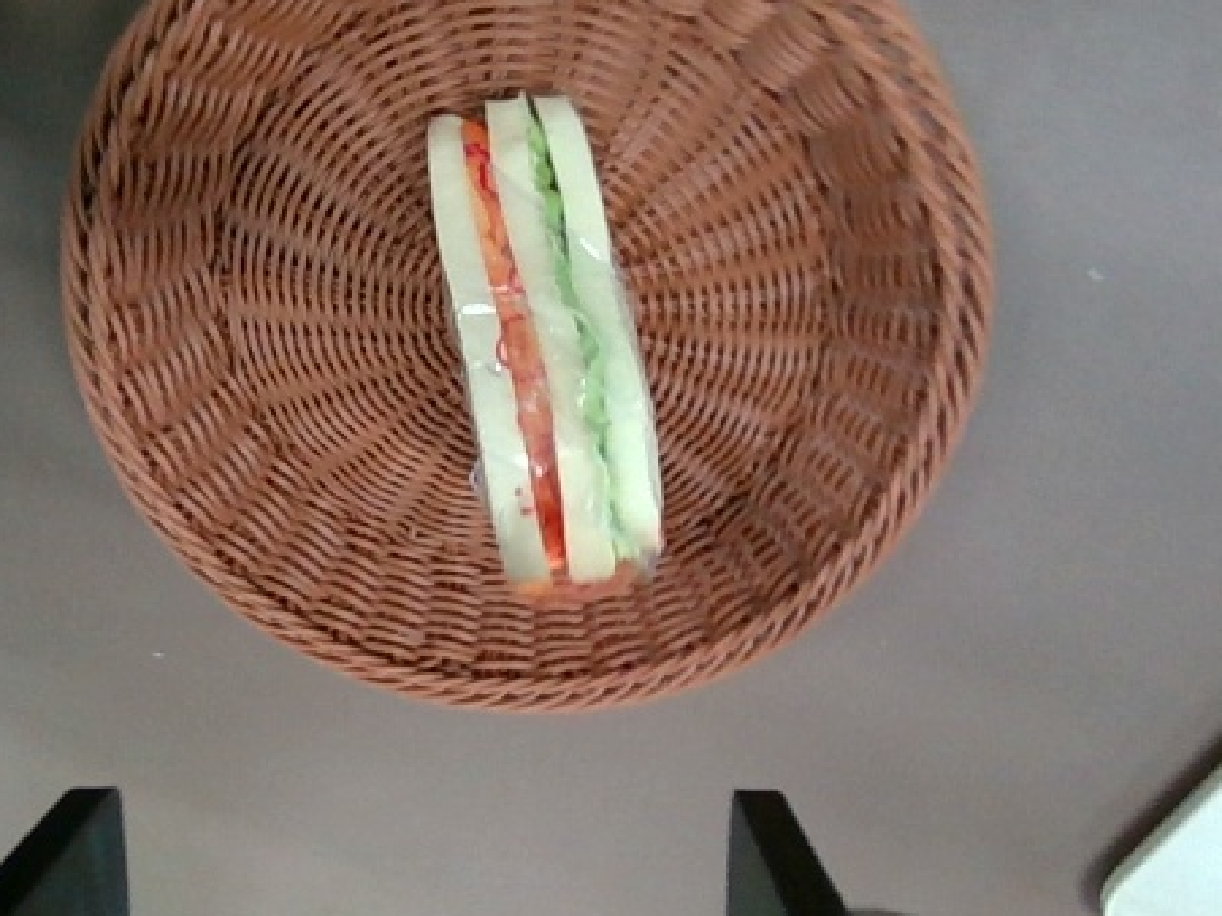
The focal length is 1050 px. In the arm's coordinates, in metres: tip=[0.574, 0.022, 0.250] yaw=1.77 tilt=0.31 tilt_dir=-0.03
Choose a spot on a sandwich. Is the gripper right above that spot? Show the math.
Sandwich: at (543, 345)
Going straight down, the gripper lands at: (502, 420)
Error right in the picture ≈ 0.011 m
Error up in the picture ≈ 0.017 m
Picture right, in the arm's axes = (cos(yaw), sin(yaw)) = (cos(1.77), sin(1.77)) = (-0.198, 0.980)
Picture up, in the arm's axes = (-sin(yaw), cos(yaw)) = (-0.980, -0.198)
Move = error right × picture right + error up × picture up = 0.011 × (-0.198, 0.980) + 0.017 × (-0.980, -0.198) = (-0.019, 0.007) m
Target = tip + move = (0.574, 0.022) + (-0.019, 0.007) = (0.555, 0.029) m
Distance to move = √((-0.019)² + 0.007²) = 0.02025 m
Lined up (within 0.02 m)? 0.02025 ≥ 0.02, so no
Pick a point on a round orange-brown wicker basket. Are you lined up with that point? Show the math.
Round orange-brown wicker basket: at (266, 294)
Going straight down, the gripper lands at: (502, 420)
Error right in the picture ≈ -0.091 m
Error up in the picture ≈ 0.008 m
Picture right, in the arm's axes = (cos(yaw), sin(yaw)) = (cos(1.77), sin(1.77)) = (-0.198, 0.980)
Picture up, in the arm's axes = (-sin(yaw), cos(yaw)) = (-0.980, -0.198)
Move = error right × picture right + error up × picture up = -0.091 × (-0.198, 0.980) + 0.008 × (-0.980, -0.198) = (0.010, -0.091) m
Target = tip + move = (0.574, 0.022) + (0.010, -0.091) = (0.584, -0.069) m
Distance to move = √(0.010² + (-0.091)²) = 0.092 m
Lined up (within 0.02 m)? 0.092 ≥ 0.02, so no
